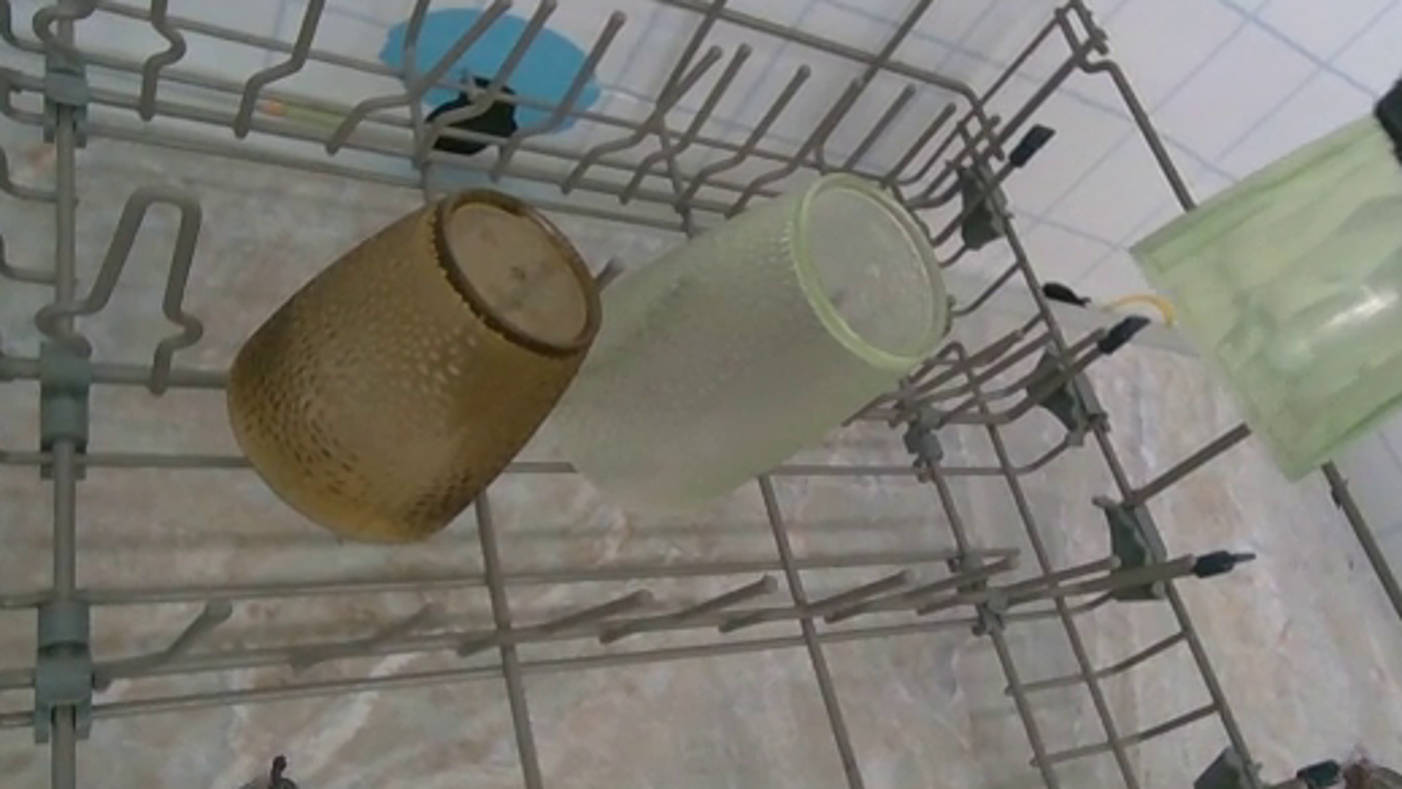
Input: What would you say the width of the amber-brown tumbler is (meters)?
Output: That'd be about 0.066 m.
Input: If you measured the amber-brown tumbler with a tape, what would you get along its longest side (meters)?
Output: That's around 0.098 m.
